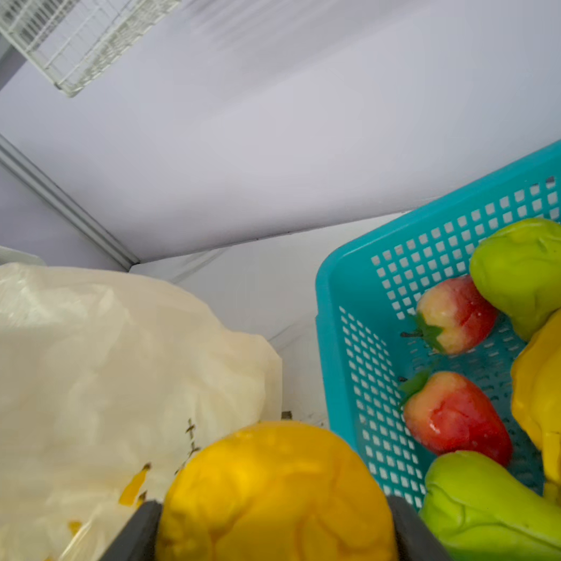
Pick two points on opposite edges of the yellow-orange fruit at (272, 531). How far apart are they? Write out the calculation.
Real size: about 5.0 cm
Edges: (158, 531), (394, 531)
Size in pixels = 394 - 158 = 236 px
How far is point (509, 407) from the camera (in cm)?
28.5
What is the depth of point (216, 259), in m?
0.639
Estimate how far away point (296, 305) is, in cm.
47.4
